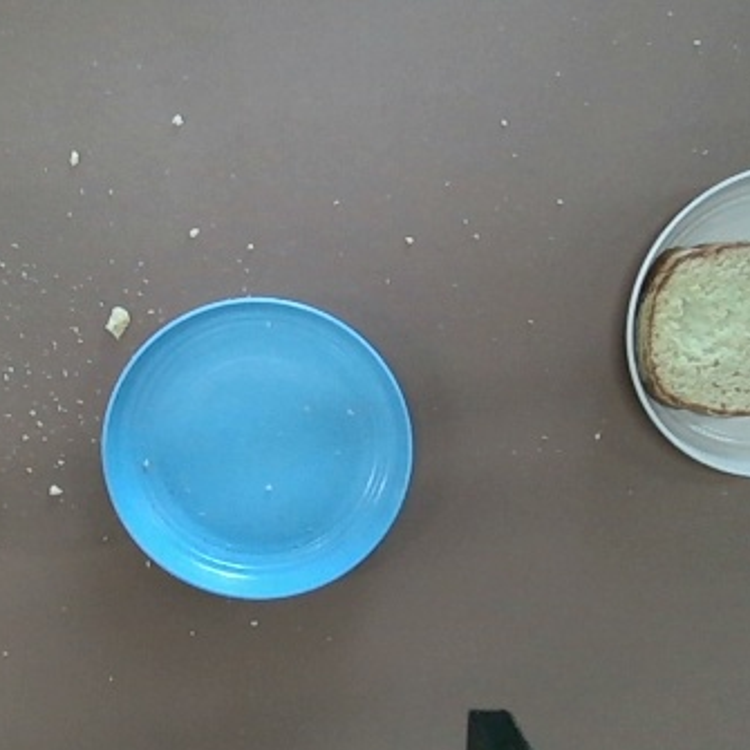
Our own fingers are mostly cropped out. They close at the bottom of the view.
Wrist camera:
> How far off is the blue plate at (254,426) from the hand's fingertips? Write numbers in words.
Forty-one centimetres.
